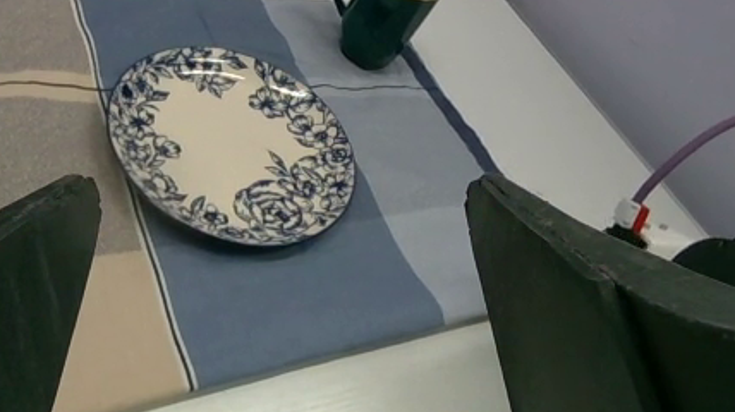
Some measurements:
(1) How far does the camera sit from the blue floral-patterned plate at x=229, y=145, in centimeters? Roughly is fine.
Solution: 57 cm
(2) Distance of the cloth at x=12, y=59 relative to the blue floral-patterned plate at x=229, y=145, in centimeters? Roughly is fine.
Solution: 19 cm
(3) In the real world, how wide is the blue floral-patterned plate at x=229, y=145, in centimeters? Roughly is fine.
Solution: 21 cm
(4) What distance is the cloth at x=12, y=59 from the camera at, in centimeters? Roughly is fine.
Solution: 54 cm
